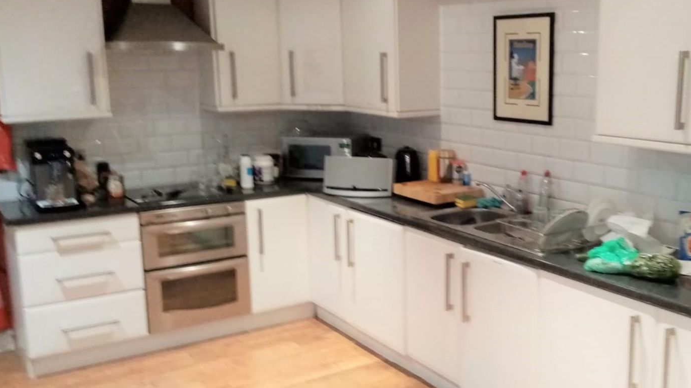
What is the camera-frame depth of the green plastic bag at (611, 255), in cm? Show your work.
Edge pixels: (586, 254), (639, 254)
Real size across the view ≈ 20.3 cm
Size in the image = 639 - 586 = 53 px
Focal length ≈ 750 px
Depth = focal length × real size / size in the image = 750 × 20.3 / 53 = 287.3 cm
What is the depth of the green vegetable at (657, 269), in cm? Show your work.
Edge pixels: (629, 268), (680, 268)
Real size across the view ≈ 18.7 cm
Size in the image = 680 - 629 = 51 px
Depth = focal length × real size / size in the image = 750 × 18.7 / 51 = 275.0 cm
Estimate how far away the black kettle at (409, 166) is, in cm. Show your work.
Edge pixels: (408, 146), (408, 181)
Real size across the view ≈ 21.7 cm
Size in the image = 181 - 146 = 35 px
Depth = focal length × real size / size in the image = 750 × 21.7 / 35 = 465.0 cm
